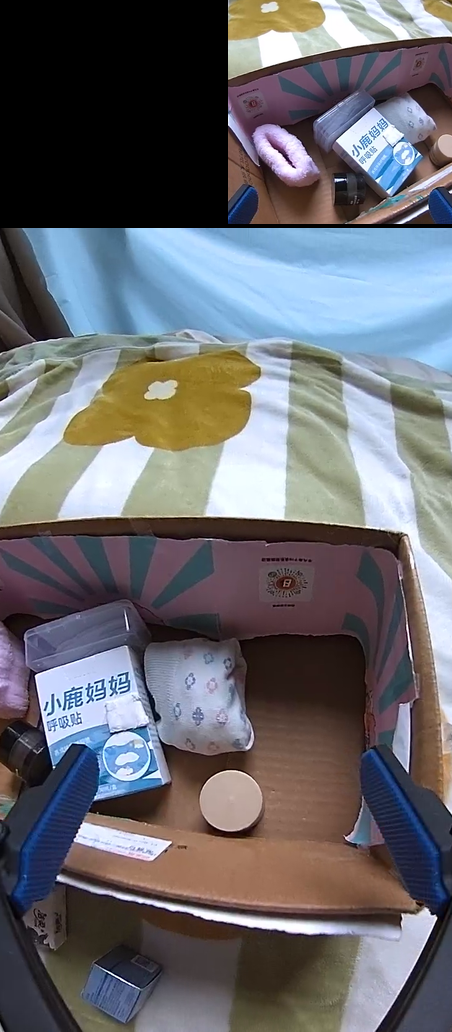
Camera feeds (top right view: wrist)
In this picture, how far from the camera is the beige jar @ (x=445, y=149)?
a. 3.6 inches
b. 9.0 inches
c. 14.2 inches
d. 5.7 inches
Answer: b
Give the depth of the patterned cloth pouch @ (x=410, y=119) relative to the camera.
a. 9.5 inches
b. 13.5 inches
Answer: a
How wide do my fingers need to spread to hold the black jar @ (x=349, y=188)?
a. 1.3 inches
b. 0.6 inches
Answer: a
